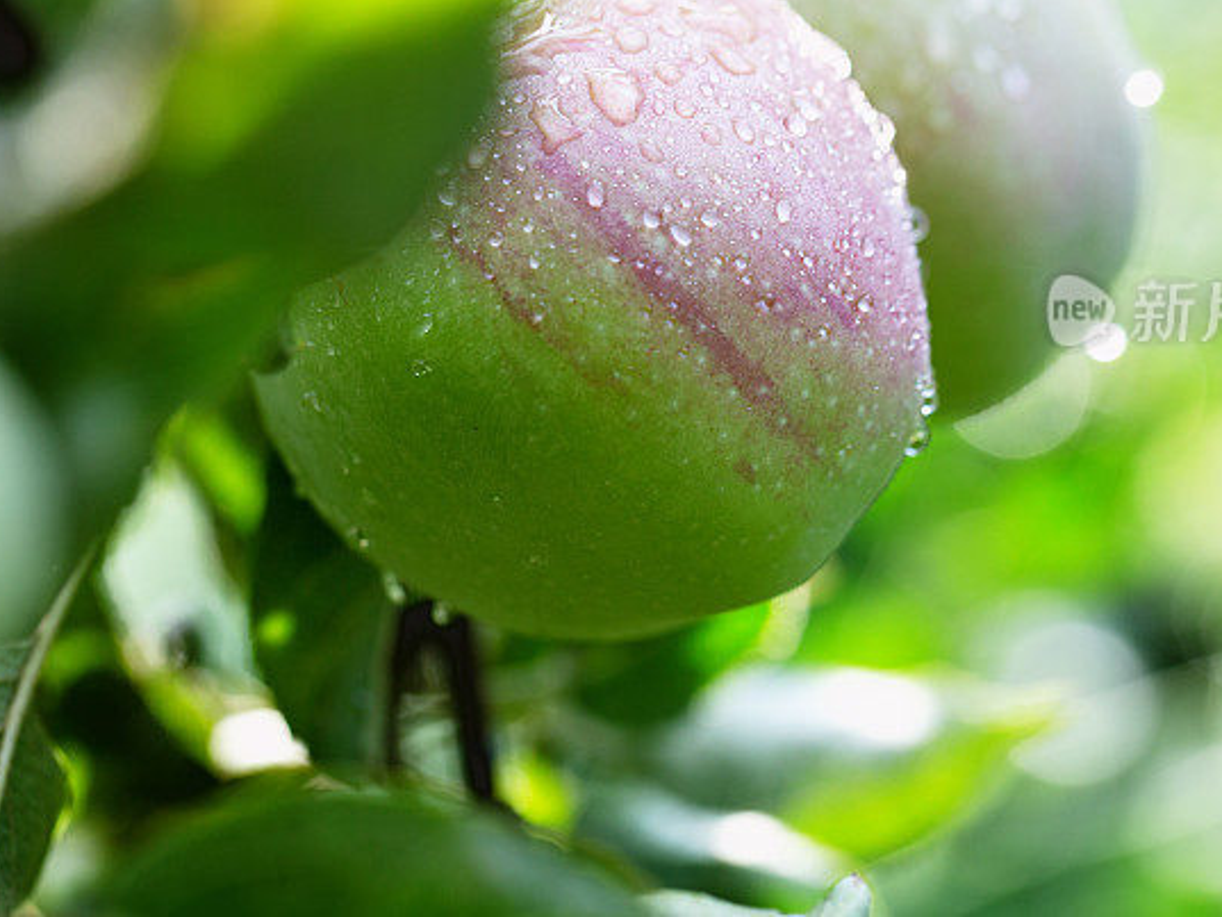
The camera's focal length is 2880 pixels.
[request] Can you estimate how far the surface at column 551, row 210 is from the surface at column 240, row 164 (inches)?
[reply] 3 in.
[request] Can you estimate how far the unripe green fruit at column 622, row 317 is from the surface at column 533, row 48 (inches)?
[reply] 1 in.
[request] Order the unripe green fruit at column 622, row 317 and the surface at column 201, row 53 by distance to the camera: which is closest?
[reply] The surface at column 201, row 53.
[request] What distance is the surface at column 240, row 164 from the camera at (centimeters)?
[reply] 19 cm.
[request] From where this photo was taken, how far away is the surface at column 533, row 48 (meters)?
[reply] 0.26 m.
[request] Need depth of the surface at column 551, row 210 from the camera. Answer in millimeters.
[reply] 254 mm.
